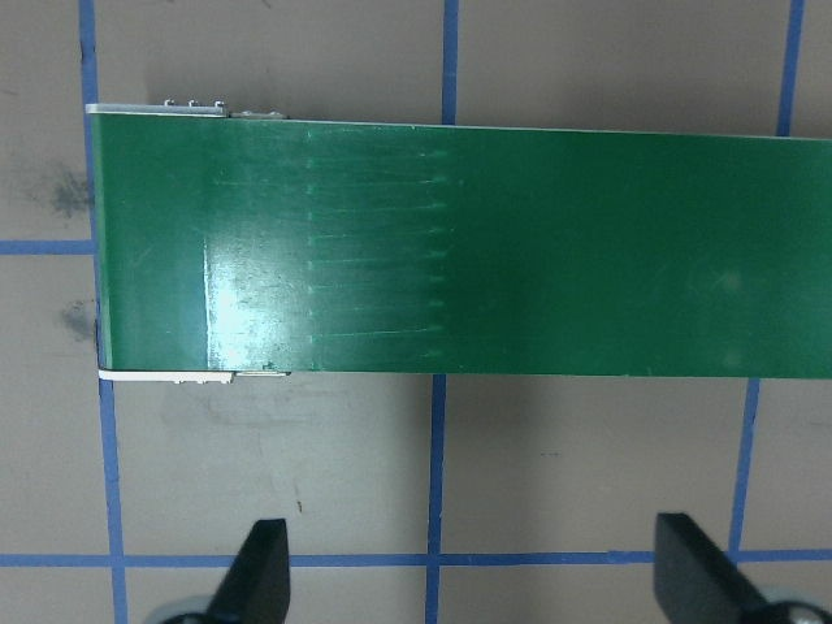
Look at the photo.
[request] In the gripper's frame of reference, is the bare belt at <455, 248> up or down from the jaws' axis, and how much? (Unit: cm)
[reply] Up by 7.5 centimeters
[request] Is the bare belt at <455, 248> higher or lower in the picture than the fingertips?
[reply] Higher
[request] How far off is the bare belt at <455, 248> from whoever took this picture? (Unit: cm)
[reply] Approximately 36.8 centimeters
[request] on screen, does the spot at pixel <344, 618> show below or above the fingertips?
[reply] Below
